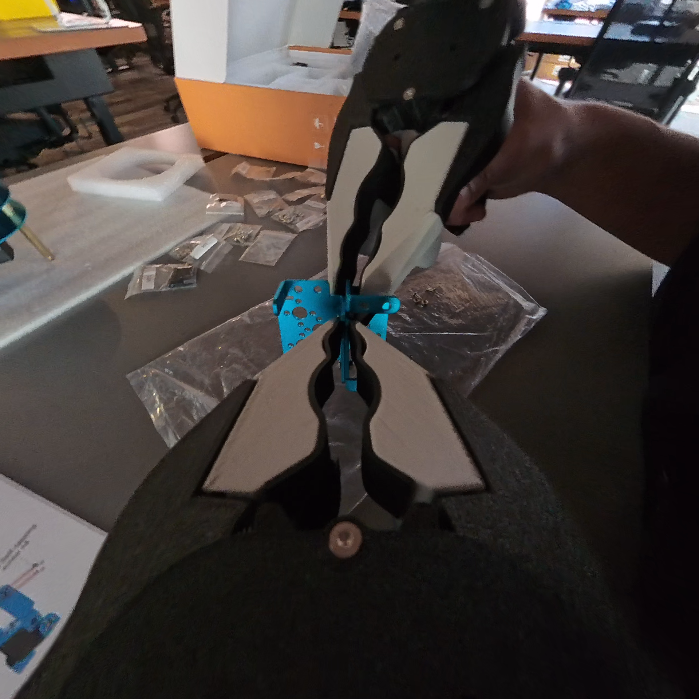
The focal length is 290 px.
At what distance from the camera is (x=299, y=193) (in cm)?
38.2

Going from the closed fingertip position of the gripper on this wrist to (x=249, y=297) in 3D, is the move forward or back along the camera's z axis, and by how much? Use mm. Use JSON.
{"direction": "forward", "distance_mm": 114}

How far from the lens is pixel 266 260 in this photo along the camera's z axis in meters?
0.30

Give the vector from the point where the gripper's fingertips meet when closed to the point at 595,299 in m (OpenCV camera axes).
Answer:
(0.230, -0.033, 0.122)

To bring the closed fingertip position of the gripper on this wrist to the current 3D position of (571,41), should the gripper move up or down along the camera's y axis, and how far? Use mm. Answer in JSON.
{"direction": "up", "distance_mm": 1567}

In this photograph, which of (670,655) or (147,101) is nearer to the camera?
(670,655)

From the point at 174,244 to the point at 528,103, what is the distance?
1.066 ft

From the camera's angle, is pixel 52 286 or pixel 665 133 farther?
pixel 52 286

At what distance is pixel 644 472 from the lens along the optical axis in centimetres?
17.9

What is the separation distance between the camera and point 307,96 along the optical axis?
1.213 feet

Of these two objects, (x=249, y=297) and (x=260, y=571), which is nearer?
(x=260, y=571)

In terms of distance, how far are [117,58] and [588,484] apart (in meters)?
6.55

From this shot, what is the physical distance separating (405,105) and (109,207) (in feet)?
1.23

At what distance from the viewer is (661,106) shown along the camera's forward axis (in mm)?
1472

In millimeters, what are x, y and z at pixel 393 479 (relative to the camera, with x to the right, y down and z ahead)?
(10, 30, 68)

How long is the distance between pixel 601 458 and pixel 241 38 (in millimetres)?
728

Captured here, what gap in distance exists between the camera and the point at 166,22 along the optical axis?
2.84 meters

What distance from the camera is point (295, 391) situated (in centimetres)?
9.0

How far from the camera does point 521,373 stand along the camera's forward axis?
0.22 metres

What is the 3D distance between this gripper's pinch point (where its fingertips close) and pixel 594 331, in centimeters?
23.0

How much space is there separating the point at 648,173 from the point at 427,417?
0.922 ft

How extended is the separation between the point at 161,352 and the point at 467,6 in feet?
0.89

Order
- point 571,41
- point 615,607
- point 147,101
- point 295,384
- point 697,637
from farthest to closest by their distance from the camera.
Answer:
point 147,101 → point 571,41 → point 615,607 → point 697,637 → point 295,384

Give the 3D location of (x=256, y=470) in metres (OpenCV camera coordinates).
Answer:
(-0.021, 0.028, 0.067)

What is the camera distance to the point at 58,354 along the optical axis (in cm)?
22.4

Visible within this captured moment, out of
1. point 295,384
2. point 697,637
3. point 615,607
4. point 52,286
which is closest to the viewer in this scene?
point 295,384

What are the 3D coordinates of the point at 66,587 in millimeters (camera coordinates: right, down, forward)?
(-136, 115, 141)
